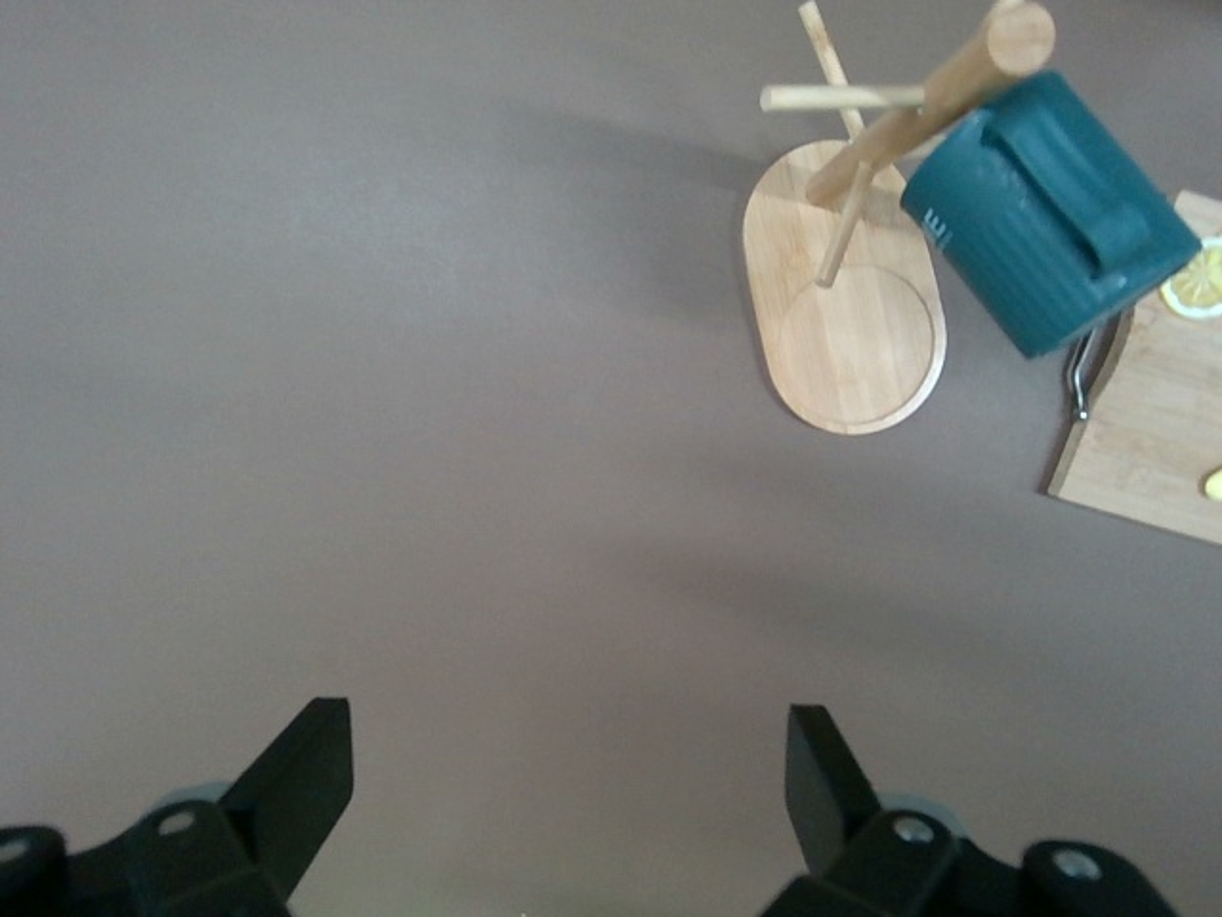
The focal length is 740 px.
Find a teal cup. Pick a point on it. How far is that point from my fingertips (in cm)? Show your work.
Where the fingertips would meet: pixel (570, 746), depth ≈ 16.4 cm
Teal cup: pixel (1033, 201), depth ≈ 29.4 cm
Ahead = object depth − fingertip depth = 29.4 − 16.4 = 13.0 cm
Right of the fingertips ≈ 17.7 cm
Down from the fingertips ≈ -16.8 cm
Straight-line distance = √(ahead² + right² + down²) = √(13.0² + 17.7² + (-16.8)²) = 27.7 cm
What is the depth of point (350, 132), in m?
0.553
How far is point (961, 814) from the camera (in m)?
0.640
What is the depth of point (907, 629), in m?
0.612
